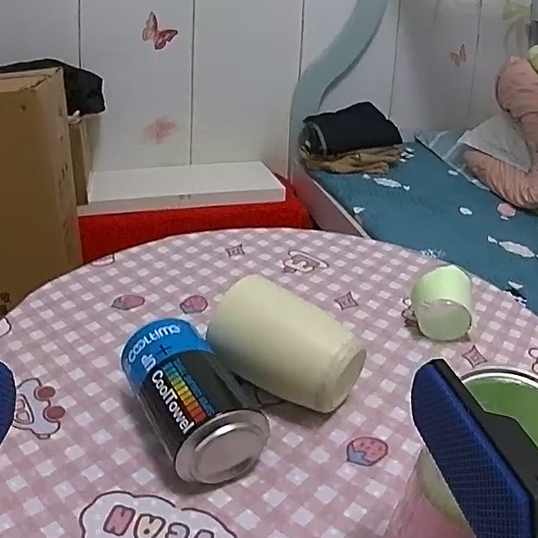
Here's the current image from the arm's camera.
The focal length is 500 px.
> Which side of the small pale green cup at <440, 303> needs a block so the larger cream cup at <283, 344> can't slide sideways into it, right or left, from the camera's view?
Left
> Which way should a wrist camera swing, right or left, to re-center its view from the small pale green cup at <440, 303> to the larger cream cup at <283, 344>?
Left
